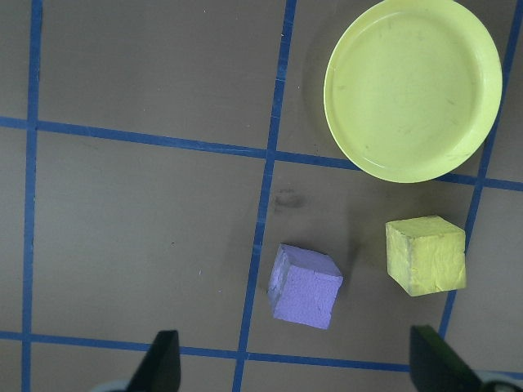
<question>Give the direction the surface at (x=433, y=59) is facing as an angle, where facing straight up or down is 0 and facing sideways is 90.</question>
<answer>2 deg.</answer>
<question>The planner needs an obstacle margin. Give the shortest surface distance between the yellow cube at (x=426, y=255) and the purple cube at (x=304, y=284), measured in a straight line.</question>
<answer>66 mm.</answer>
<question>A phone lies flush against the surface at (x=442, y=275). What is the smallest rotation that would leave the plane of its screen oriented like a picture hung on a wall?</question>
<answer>89 deg.</answer>
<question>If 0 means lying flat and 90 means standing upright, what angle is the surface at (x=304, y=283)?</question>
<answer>2 deg.</answer>
